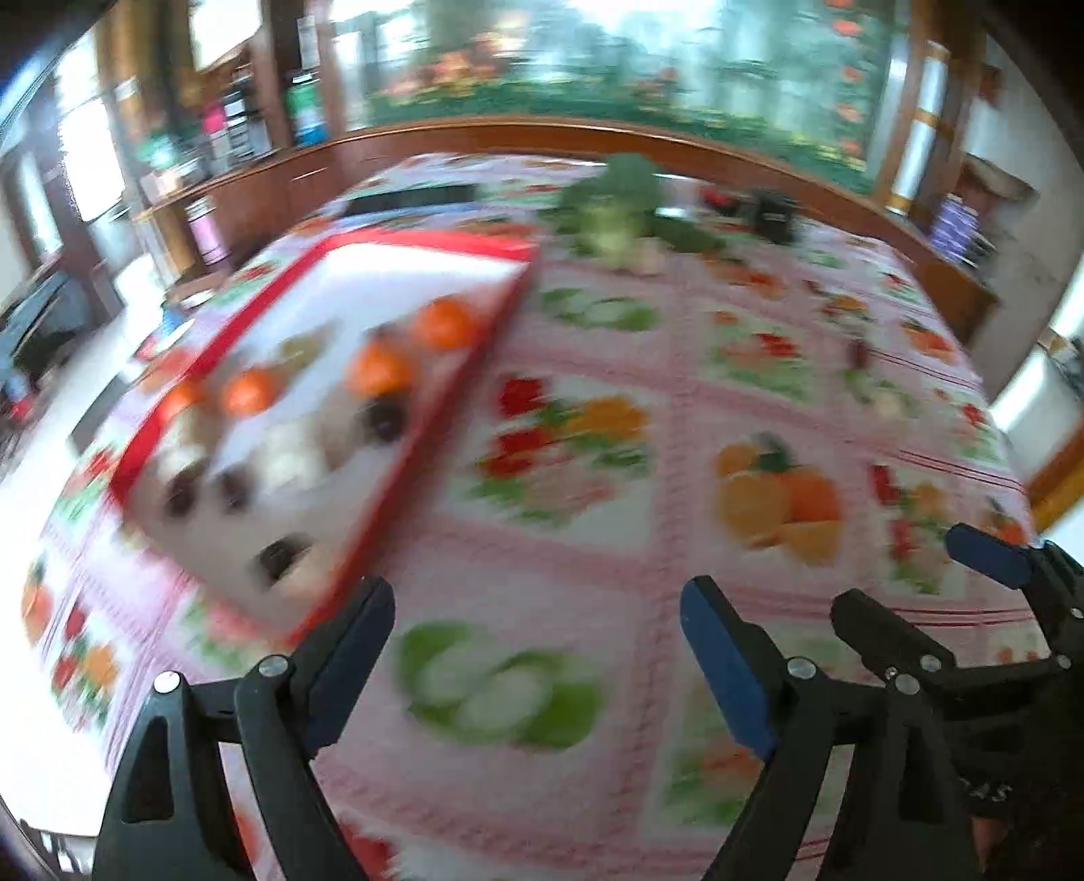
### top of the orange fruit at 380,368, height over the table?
29 mm

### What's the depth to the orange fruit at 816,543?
182 mm

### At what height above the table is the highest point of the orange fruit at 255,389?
25 mm

